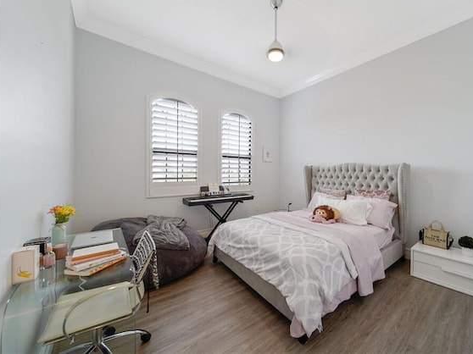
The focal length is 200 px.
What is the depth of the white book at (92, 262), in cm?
124.2
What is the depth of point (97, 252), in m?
1.358
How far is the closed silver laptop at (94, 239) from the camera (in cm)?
169.2
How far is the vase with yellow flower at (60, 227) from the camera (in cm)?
137.6
